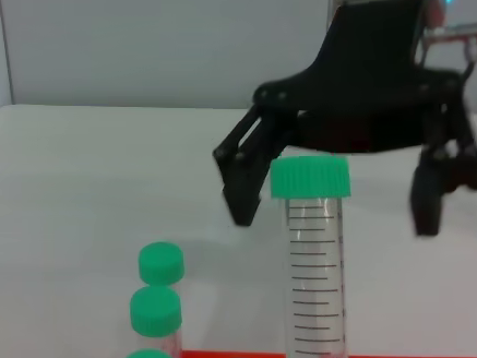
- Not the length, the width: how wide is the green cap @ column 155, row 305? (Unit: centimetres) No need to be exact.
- 2 cm or so.
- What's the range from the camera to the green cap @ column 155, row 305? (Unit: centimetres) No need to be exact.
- That's 27 cm.
